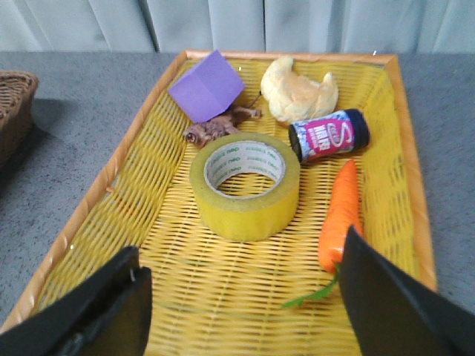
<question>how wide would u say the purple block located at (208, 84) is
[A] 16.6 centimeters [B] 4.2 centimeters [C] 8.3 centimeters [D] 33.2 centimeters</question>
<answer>[C]</answer>
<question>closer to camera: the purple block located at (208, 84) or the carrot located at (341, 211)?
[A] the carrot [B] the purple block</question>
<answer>[A]</answer>
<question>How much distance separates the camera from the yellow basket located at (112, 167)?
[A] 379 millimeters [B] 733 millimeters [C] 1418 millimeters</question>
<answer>[A]</answer>
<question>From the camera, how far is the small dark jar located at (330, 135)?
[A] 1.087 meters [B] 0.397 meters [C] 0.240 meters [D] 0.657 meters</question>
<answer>[B]</answer>
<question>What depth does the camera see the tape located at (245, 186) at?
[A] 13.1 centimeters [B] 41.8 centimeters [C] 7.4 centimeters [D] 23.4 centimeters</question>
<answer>[B]</answer>
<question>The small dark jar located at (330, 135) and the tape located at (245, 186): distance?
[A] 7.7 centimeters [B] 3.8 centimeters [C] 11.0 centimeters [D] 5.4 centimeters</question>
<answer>[C]</answer>
